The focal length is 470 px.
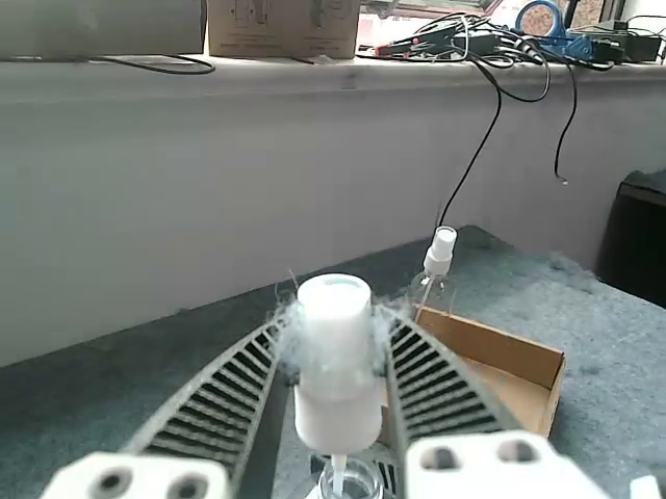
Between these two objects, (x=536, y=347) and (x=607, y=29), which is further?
(x=607, y=29)

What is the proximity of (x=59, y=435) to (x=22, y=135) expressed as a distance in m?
0.24

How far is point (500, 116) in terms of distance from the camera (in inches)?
28.19

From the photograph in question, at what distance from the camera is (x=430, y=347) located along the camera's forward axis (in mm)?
111

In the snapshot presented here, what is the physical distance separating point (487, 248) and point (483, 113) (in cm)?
20.2

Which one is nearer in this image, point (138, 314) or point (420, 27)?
point (138, 314)

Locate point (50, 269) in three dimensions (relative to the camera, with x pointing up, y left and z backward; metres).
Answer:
(-0.018, 0.255, -0.426)

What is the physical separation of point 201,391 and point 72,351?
1.400 feet

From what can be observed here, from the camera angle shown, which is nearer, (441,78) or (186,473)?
(186,473)

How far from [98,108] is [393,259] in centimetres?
41.4

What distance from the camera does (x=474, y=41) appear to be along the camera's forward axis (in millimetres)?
637

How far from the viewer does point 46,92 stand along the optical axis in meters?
0.35

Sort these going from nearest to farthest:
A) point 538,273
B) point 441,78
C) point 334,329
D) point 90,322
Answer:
point 334,329
point 90,322
point 441,78
point 538,273

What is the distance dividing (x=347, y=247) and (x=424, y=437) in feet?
1.83

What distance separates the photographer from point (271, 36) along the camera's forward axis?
495 mm

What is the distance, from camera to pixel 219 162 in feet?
1.59

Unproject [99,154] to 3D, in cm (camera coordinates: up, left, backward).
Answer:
(8.4, 20.4, -41.4)

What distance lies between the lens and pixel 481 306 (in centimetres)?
56.5

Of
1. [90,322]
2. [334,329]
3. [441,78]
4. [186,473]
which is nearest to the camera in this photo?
[186,473]

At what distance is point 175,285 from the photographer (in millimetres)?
508

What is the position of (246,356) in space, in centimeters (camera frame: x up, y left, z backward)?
(-2.5, 2.1, -11.2)

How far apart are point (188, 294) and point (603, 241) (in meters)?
1.00

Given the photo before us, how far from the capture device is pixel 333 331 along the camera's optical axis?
0.12 meters
